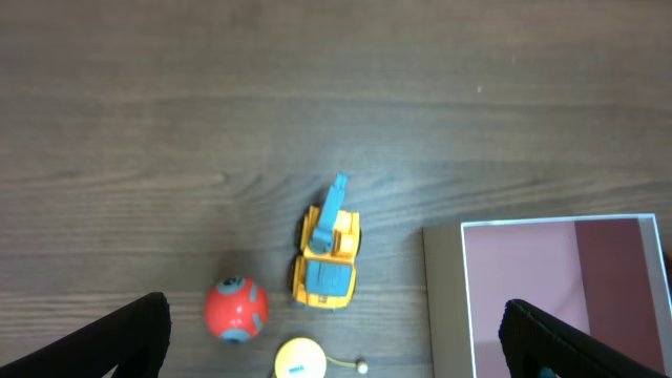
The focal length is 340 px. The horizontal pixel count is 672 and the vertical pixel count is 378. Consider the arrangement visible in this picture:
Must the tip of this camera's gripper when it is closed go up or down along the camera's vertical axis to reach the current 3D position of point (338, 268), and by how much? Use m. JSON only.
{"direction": "down", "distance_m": 0.034}

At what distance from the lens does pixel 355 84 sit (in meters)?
0.398

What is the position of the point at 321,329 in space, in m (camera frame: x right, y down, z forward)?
(-0.017, 0.145, 0.353)

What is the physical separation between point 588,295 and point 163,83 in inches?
21.03

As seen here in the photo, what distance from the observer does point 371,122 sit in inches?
15.47

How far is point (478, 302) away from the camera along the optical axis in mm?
375

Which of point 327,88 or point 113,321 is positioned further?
point 327,88

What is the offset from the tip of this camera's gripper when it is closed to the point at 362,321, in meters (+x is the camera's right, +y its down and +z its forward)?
(0.027, 0.106, 0.264)

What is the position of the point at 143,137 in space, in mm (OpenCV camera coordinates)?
(-207, -56, 361)

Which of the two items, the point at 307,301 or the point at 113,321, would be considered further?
the point at 307,301

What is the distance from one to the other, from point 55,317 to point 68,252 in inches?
2.45

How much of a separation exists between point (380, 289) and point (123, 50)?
38.4cm

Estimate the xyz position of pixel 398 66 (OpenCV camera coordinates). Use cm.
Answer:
(7.2, -14.7, 40.7)

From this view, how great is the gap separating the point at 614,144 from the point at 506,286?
234 millimetres

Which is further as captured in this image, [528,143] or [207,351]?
[528,143]

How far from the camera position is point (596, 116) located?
42.8 cm

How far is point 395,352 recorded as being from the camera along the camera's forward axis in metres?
0.359

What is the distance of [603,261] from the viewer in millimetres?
365

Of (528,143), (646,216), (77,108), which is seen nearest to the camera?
(646,216)

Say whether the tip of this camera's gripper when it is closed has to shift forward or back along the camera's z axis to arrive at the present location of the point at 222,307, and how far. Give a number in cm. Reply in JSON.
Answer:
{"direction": "forward", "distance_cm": 19.8}

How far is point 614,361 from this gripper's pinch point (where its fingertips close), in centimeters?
6.1

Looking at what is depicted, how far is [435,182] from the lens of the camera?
0.391m

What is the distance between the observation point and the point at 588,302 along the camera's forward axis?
386 mm

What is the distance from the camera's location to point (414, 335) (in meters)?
0.363

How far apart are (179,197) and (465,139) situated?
1.078 ft

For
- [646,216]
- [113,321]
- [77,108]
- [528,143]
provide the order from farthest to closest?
[528,143]
[77,108]
[646,216]
[113,321]

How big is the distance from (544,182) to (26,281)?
0.565 meters
